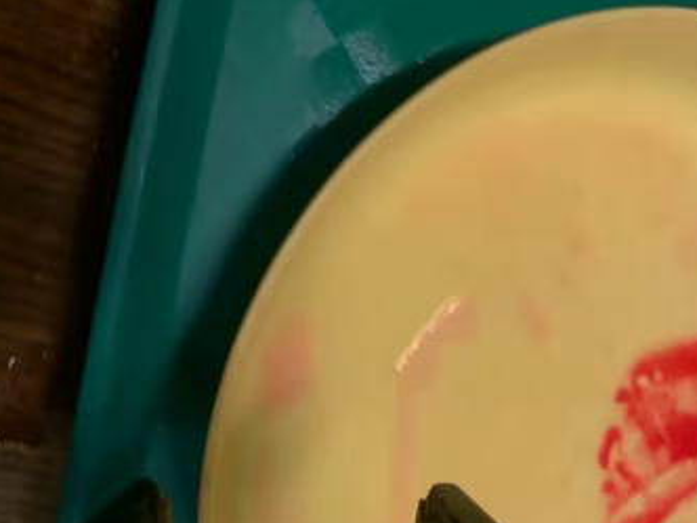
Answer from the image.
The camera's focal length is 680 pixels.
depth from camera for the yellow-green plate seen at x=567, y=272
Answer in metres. Around 0.151 m.
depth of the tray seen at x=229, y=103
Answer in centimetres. 12.5 cm, roughly.
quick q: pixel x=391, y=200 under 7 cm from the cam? no
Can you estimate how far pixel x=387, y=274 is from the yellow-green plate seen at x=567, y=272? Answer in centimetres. approx 4.2 cm
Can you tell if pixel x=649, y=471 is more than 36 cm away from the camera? no
